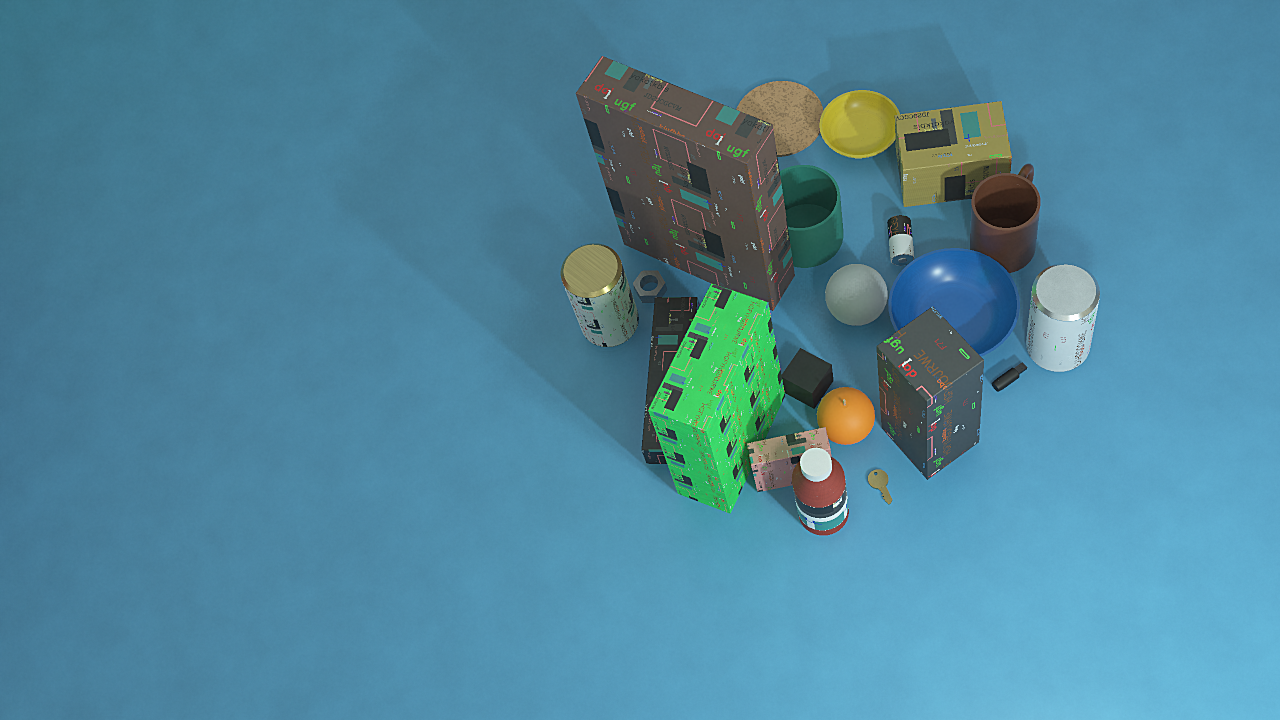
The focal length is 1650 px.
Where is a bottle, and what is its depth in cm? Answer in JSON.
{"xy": [820, 492], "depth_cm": 161.1}
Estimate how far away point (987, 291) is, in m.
1.784
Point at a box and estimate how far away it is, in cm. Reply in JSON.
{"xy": [950, 151], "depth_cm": 179.3}
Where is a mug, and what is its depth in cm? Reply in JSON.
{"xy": [810, 210], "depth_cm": 187.2}
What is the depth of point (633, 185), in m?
1.744
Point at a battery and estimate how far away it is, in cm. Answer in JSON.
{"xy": [900, 240], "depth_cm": 181.1}
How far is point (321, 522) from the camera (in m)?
1.795
